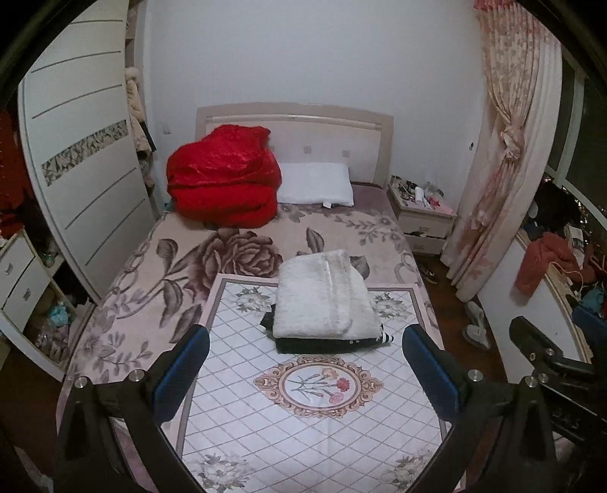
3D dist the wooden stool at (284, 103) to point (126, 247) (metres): can't see any wooden stool
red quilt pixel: (224, 178)
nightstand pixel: (421, 216)
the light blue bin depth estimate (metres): light blue bin not found
